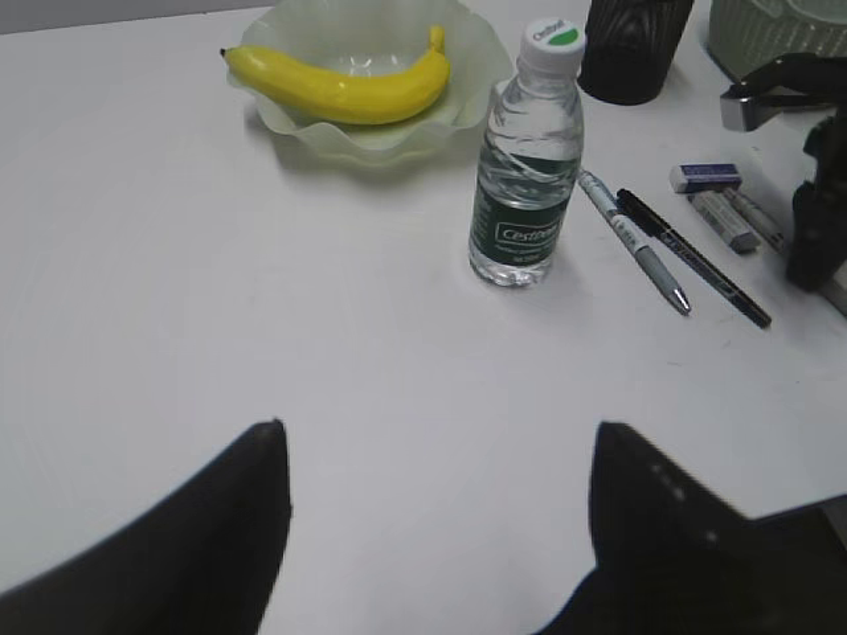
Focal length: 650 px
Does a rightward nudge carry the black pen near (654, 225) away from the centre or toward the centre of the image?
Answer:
away from the centre
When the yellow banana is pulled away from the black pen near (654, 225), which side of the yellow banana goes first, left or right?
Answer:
left
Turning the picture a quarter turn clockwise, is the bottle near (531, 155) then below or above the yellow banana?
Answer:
below
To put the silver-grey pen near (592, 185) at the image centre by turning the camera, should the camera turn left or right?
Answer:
right
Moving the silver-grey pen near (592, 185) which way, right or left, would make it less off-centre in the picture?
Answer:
left
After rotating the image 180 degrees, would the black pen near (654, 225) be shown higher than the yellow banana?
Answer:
yes
